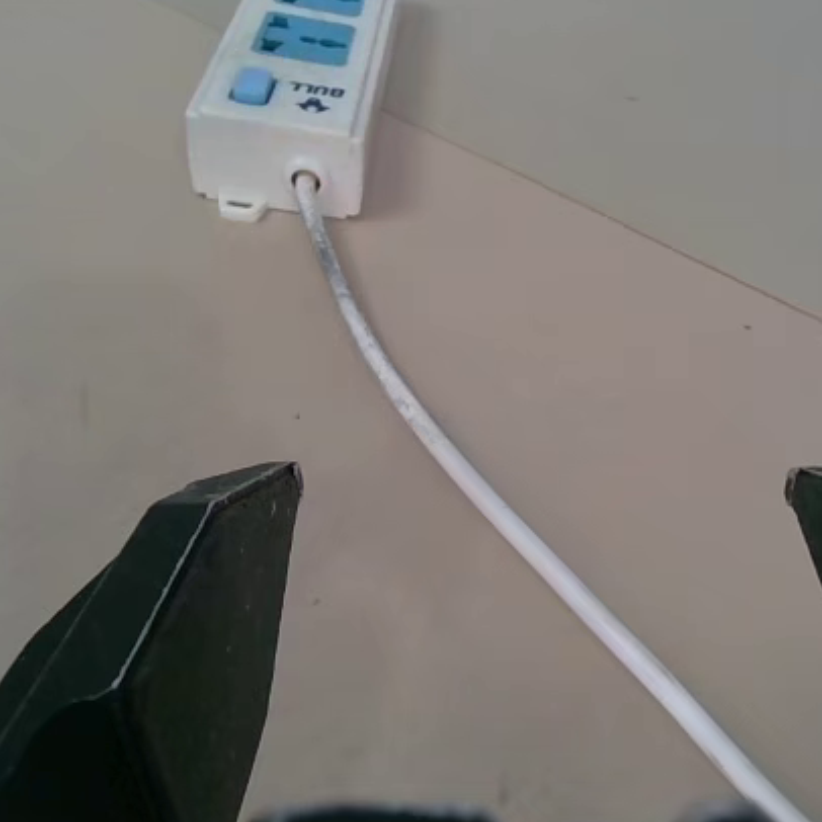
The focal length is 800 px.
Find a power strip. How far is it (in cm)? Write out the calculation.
Position in the image: (288, 92)
Edges: (211, 59), (380, 91)
Size in pixels = √((380 - 211)² + (91 - 59)²) = 172 px
Actual size ≈ 5.7 cm
Depth = focal length · actual size / size in pixels = 800 · 5.7 / 172 = 26.5 cm
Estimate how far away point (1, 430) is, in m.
0.217
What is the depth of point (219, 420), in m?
0.234
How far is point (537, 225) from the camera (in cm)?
31.3
